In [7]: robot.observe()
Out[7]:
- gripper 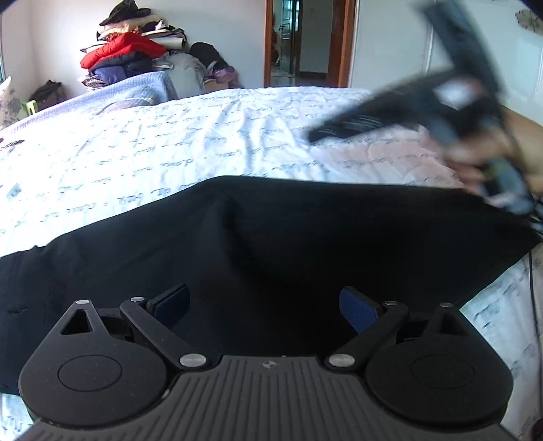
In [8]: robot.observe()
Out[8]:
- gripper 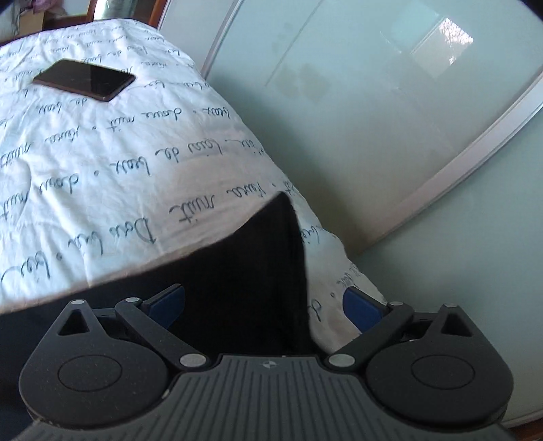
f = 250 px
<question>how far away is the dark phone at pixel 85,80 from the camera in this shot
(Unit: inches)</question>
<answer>8.5 inches.</answer>
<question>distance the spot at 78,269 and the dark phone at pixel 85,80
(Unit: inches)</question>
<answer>9.8 inches.</answer>
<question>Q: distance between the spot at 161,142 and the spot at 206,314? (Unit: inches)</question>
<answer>6.5 inches.</answer>
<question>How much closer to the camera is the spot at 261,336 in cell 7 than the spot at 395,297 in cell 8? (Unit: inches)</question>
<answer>14.8 inches.</answer>
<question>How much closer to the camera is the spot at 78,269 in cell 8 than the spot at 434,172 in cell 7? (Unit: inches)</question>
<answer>7.3 inches.</answer>
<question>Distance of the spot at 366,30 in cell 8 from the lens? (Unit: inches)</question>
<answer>13.6 inches.</answer>
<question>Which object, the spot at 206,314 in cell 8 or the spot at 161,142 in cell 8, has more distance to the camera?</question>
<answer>The spot at 161,142 in cell 8.</answer>
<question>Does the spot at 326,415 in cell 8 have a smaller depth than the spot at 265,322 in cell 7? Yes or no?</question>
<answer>Yes.</answer>
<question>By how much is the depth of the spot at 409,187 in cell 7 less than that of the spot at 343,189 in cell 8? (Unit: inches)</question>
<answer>9.5 inches.</answer>
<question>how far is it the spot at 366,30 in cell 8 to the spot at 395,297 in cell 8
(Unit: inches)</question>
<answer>22.7 inches.</answer>
